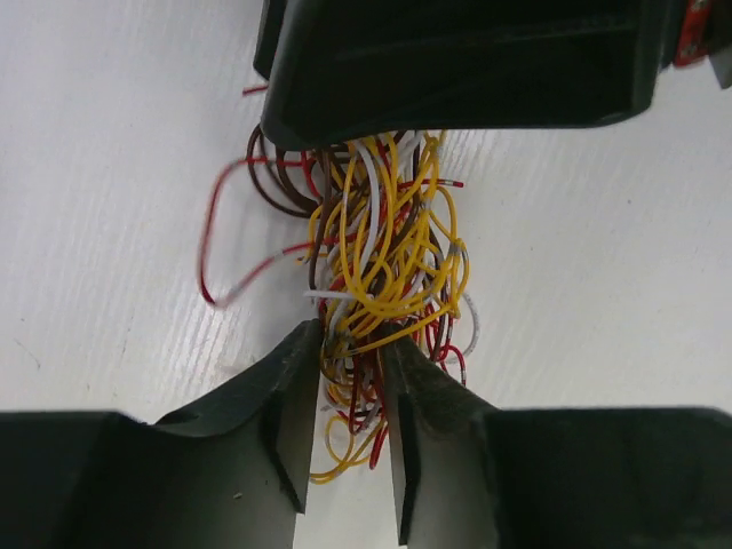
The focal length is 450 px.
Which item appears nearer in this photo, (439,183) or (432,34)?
(432,34)

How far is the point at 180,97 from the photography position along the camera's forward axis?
0.138 metres

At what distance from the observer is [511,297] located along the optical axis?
0.173 metres

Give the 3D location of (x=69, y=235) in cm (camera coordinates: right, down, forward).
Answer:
(-9.6, -1.5, 14.2)

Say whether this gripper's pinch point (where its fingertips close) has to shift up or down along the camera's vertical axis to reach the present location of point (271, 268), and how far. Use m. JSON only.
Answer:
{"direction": "up", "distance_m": 0.021}

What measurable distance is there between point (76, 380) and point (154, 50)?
4.40 inches

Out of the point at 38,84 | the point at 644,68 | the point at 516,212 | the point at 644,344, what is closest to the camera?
the point at 644,68

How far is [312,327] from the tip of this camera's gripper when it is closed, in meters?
0.017

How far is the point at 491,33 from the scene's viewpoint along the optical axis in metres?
0.081

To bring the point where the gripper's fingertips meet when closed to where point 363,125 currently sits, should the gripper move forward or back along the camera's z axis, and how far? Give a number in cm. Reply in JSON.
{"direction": "back", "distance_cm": 4.6}

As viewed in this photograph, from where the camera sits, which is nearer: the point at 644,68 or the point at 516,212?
the point at 644,68

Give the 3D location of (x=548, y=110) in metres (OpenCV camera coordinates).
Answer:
(0.034, -0.033, 0.085)

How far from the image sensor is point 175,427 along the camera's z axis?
0.066m

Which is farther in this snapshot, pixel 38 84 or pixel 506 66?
pixel 38 84

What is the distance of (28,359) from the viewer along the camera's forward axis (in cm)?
14.9

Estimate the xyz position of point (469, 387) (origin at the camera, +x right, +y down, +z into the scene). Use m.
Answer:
(0.040, 0.042, 0.179)

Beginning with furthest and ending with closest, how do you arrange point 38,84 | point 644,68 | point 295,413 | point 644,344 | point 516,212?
point 644,344, point 516,212, point 38,84, point 295,413, point 644,68

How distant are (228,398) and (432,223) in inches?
3.90

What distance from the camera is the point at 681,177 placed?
0.565 ft

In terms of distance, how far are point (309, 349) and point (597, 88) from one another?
0.290 ft

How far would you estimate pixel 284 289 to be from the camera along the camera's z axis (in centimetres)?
15.7

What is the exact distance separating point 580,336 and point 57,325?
193 mm

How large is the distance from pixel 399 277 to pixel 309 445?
0.054 metres

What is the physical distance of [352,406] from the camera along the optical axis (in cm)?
14.7

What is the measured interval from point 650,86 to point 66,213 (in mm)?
158

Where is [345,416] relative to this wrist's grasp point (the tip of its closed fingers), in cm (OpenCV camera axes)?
(-0.3, 3.4, 1.5)

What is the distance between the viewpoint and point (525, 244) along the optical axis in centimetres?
16.8
